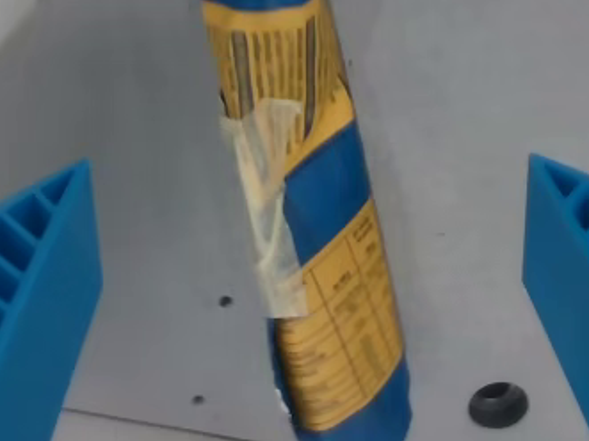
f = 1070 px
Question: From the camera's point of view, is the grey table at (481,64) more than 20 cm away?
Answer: Yep.

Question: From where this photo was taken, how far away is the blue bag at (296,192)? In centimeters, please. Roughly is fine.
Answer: 26 cm.

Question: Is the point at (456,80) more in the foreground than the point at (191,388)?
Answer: Yep.

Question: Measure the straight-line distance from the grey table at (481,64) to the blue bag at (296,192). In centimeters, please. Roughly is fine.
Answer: 6 cm.

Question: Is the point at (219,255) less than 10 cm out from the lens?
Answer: Nope.

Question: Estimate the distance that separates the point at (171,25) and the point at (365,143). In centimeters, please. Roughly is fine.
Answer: 6 cm.

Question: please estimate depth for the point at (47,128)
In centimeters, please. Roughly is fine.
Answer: 28 cm.

